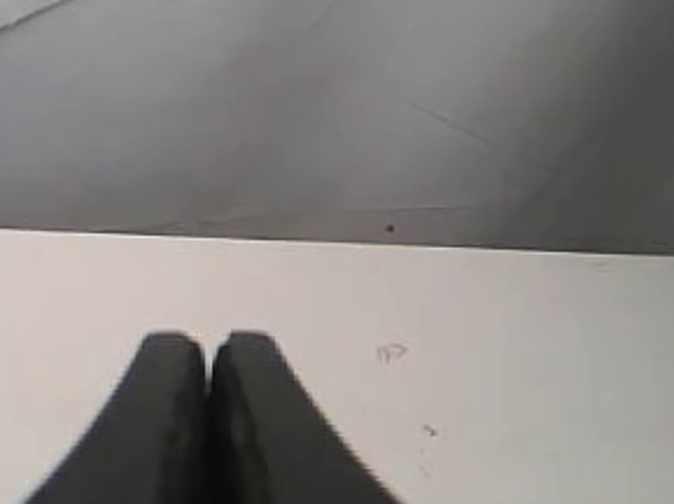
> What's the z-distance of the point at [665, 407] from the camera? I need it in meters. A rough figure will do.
0.58 meters, roughly.
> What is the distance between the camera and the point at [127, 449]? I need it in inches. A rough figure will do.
I'd estimate 4 inches.
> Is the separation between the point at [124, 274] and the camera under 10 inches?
no
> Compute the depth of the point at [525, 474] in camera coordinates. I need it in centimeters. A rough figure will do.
Estimated at 52 centimeters.
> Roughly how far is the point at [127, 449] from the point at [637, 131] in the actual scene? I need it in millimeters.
That's roughly 953 millimeters.
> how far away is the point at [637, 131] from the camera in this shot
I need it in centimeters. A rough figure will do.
100 centimeters or so.
